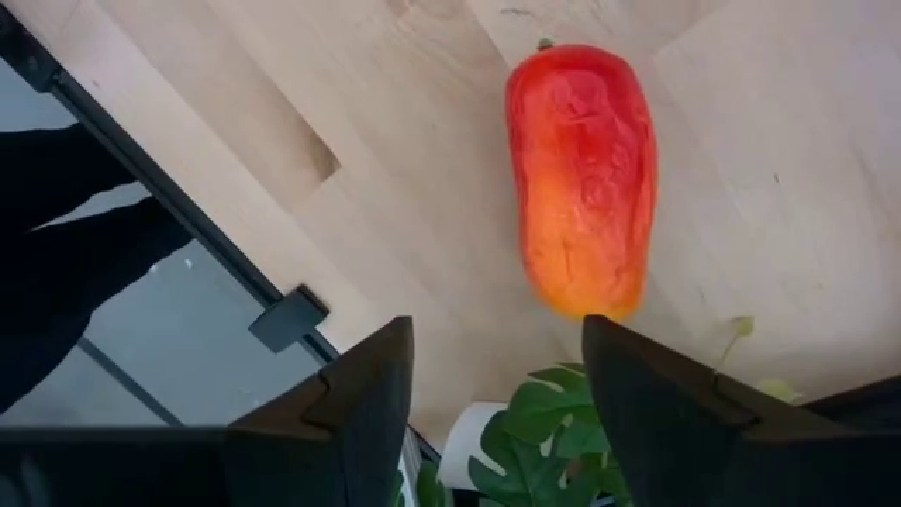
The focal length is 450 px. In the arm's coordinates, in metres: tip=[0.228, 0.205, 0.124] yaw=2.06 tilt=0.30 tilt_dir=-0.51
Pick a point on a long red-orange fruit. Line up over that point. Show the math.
Long red-orange fruit: at (583, 178)
Spot straight below the gripper: (529, 213)
Error right in the image ≈ 0.018 m
Error up in the image ≈ 0.014 m
Image right, in the arm's axes = (cos(yaw), sin(yaw)) = (cos(2.06), sin(2.06)) = (-0.470, 0.883)
Image up, in the arm's axes = (-sin(yaw), cos(yaw)) = (-0.883, -0.470)
Move = error right × image right + error up × image up = 0.018 × (-0.470, 0.883) + 0.014 × (-0.883, -0.470) = (-0.021, 0.009) m
Target = tip + move = (0.228, 0.205) + (-0.021, 0.009) = (0.207, 0.214) m
Distance to move = √((-0.021)² + 0.009²) = 0.023 m
Lined up already (within 0.02 m)? 0.023 ≥ 0.02, so no
